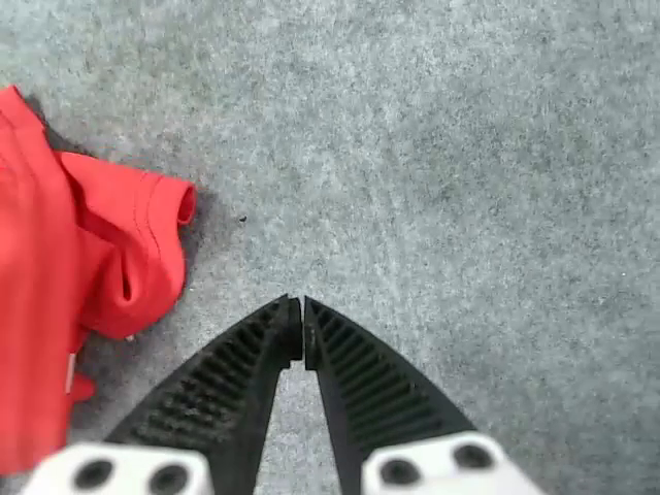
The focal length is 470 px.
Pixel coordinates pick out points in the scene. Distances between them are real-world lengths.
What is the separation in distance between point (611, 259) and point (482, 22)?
112 millimetres

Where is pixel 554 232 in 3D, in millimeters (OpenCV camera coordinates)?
(97, -3, 198)

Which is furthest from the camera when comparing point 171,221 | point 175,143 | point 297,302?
point 175,143

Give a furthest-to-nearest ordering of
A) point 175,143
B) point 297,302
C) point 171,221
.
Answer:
point 175,143 → point 171,221 → point 297,302

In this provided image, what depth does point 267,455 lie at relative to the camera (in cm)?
20.9

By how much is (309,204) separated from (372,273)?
0.040 m

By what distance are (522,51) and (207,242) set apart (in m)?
0.154

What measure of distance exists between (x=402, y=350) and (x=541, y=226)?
0.079 meters

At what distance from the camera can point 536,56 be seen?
0.193 meters

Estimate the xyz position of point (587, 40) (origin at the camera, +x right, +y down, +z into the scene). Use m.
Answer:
(0.107, -0.081, 0.191)

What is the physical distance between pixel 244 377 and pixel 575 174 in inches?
6.50

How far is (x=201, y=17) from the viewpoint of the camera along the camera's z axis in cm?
19.8

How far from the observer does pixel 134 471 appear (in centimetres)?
7.1

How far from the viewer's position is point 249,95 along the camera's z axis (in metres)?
0.199

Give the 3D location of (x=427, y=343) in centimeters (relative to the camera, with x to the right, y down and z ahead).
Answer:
(4.5, 4.5, 20.3)

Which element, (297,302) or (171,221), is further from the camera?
(171,221)

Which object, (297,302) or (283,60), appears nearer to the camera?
(297,302)

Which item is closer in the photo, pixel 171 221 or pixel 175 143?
pixel 171 221

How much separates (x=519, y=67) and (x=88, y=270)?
186 mm

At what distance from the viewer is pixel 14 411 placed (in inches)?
6.00

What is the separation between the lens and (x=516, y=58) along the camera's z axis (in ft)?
0.634

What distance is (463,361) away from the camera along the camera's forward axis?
0.202m

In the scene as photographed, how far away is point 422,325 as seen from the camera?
0.202m
